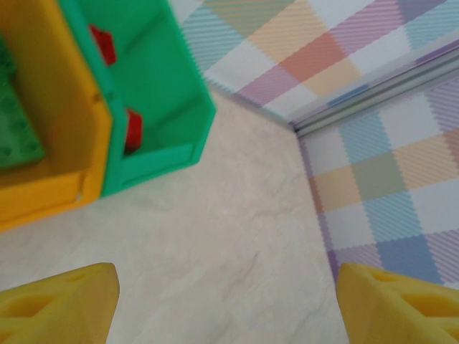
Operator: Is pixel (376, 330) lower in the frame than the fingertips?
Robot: yes
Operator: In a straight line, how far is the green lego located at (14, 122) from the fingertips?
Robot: about 182 millimeters
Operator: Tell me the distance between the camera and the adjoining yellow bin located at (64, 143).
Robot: about 191 millimeters
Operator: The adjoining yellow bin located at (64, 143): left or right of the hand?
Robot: left
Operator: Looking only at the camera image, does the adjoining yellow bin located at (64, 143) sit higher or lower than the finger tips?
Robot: higher
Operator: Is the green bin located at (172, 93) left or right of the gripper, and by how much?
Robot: left: 54 millimeters
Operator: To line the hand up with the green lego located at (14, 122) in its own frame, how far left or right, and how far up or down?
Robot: left: 141 millimeters, up: 21 millimeters
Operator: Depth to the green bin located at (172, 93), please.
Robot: about 286 millimeters
